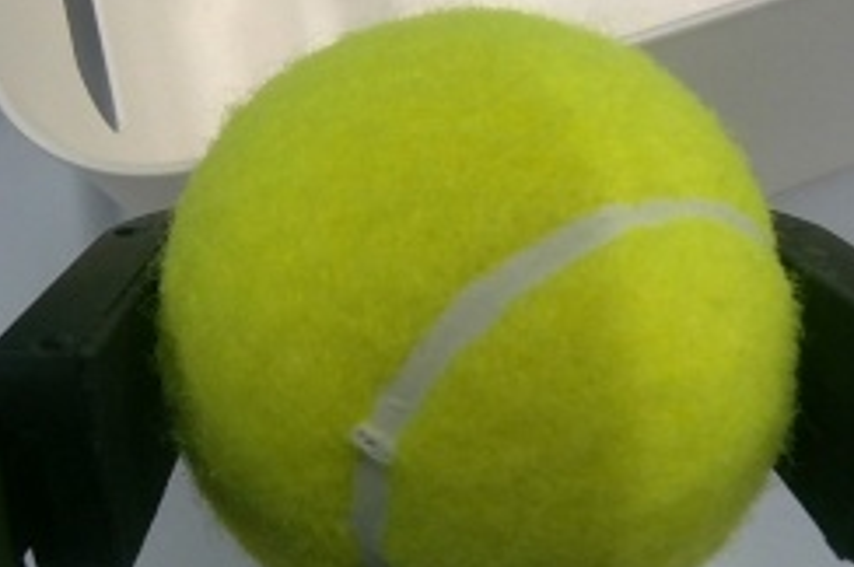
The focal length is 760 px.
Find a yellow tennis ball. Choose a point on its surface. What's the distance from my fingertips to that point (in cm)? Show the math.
Where the fingertips would meet: pixel (461, 316), depth ≈ 11.2 cm
Yellow tennis ball: pixel (477, 302), depth ≈ 6.3 cm
Ahead = object depth - fingertip depth = 6.3 - 11.2 = -4.9 cm
Right of the fingertips ≈ -0.2 cm
Down from the fingertips ≈ -0.4 cm
Total distance = √(ahead² + right² + down²) = √((-4.9)² + (-0.2)² + (-0.4)²) = 4.9 cm
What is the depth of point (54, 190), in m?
0.293
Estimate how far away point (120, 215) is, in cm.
28.5
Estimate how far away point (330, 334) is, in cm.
6.5
